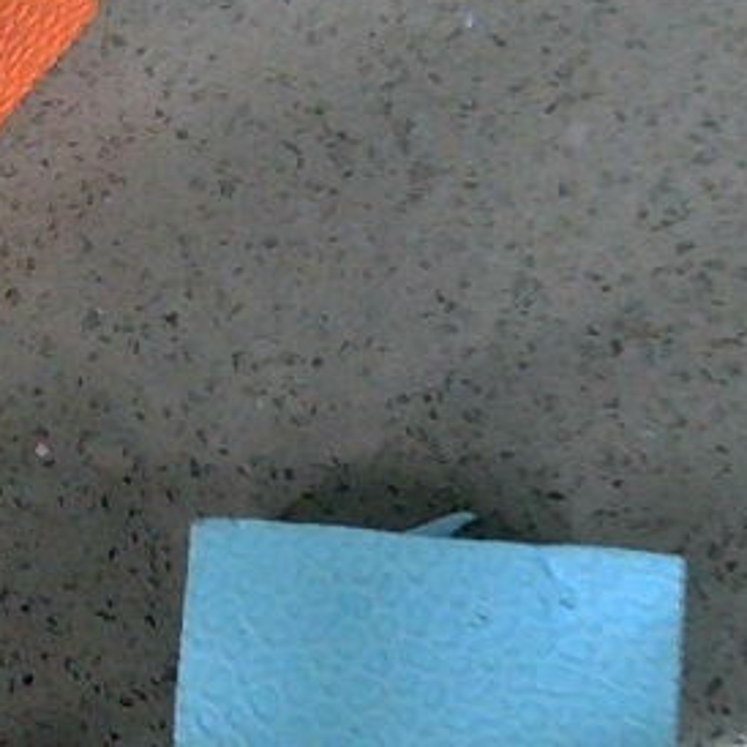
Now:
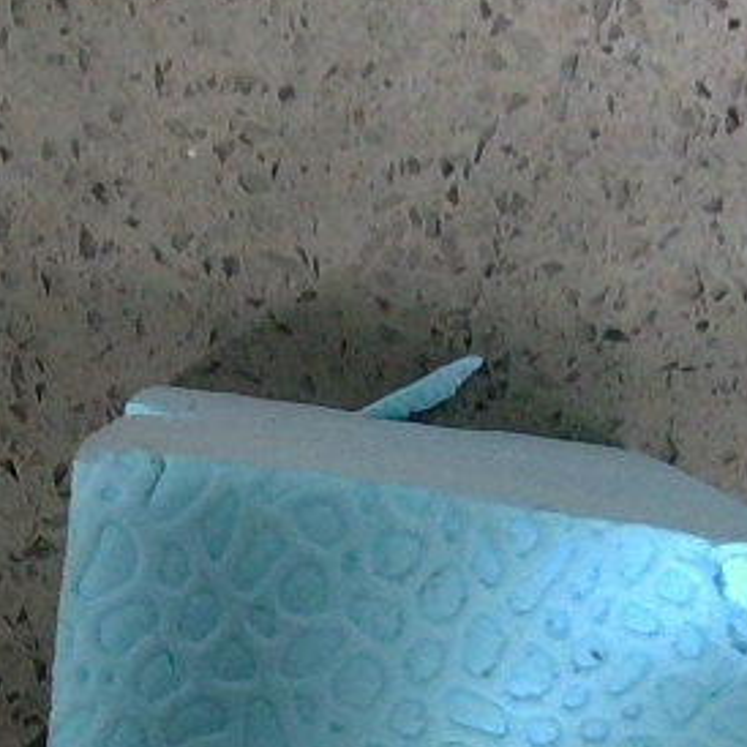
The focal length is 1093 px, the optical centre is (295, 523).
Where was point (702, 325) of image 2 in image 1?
[617, 483]
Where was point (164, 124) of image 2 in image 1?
[240, 388]
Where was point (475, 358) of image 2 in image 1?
[460, 519]
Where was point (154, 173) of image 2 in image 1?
[235, 419]
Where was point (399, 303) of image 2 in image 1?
[404, 488]
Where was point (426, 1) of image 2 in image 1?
[401, 297]
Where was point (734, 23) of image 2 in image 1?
[606, 288]
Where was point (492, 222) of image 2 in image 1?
[460, 429]
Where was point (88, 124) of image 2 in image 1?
[192, 393]
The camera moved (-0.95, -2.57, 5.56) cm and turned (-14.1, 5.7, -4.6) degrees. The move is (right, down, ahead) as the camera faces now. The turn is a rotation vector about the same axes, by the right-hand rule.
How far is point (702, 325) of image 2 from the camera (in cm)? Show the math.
In image 1: (617, 483)
Lens distortion: small
With the camera's turn undone = (617, 483) rotated by (14.1, -5.7, 4.6) degrees = (524, 233)
Shift in x = 524 - 702 = -178 px
Pixels from centre = 524 - 295 = 229 px
Depth = (focal length * move right - pixels from centre * move ahead) / shift = (1093 * (-0.95) - 229 * 5.56) / (-178) = (-1038.35 - 1273.24) / (-178) = -2311.59 / (-178) = 13.0 cm
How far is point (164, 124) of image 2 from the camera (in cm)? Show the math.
In image 1: (240, 388)
Lens distortion: small
With the camera's turn undone = (240, 388) rotated by (14.1, -5.7, 4.6) degrees = (146, 89)
Shift in y = 89 - 124 = -35 px
Pixels from centre = 89 - 523 = -434 px
Depth = (focal length * move down - pixels from centre * move ahead) / shift = (1093 * (-2.57) - (-434) * 5.56) / (-35) = (-2809.01 - (-2413.04)) / (-35) = -395.97 / (-35) = 11.3 cm
